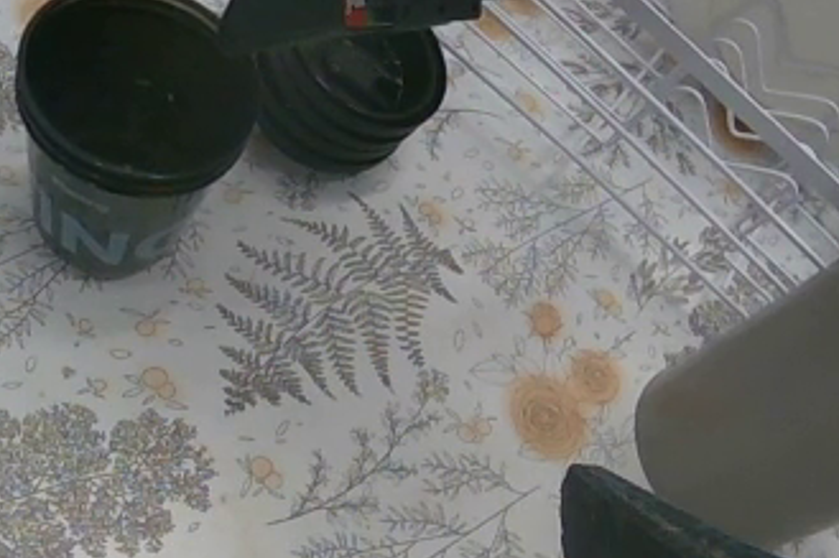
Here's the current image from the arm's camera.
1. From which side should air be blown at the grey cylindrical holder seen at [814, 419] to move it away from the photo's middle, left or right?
left
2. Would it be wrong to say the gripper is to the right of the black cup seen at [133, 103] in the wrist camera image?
no
